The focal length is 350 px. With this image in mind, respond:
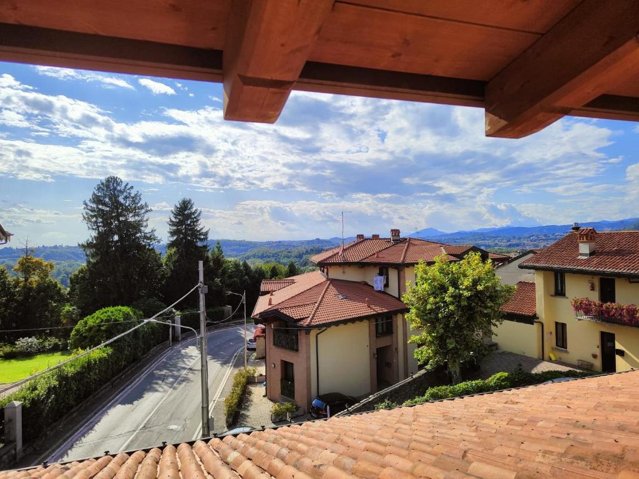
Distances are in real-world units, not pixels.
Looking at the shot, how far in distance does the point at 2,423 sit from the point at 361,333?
16.2 m

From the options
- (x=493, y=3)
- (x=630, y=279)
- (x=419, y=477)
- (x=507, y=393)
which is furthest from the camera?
(x=630, y=279)

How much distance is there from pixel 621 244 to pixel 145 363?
31.5 metres

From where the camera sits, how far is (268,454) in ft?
10.9

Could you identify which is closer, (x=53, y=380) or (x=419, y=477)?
(x=419, y=477)

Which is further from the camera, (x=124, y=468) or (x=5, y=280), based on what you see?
(x=5, y=280)

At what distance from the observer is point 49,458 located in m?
14.2

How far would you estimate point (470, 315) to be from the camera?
1573 cm

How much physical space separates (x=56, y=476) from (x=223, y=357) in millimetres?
26610

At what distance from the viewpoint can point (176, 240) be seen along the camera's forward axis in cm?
4631

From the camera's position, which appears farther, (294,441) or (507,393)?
(507,393)

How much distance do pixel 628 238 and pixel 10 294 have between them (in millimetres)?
49692

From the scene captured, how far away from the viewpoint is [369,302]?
69.6 ft

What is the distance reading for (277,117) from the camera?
1.70 metres

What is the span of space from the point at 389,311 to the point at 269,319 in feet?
22.7

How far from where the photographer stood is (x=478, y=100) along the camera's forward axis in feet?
6.72

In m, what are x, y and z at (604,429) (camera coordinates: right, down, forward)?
(2.05, 1.37, 2.55)

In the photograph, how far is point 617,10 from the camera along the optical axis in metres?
1.35

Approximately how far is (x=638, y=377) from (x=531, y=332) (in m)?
14.8

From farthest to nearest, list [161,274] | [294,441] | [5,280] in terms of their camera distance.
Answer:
[161,274] > [5,280] > [294,441]

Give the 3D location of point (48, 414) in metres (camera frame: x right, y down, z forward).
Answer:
(-12.14, 7.84, 15.86)

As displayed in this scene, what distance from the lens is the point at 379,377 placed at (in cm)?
2222

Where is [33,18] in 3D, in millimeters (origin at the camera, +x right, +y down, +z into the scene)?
(-1103, -853, 1365)
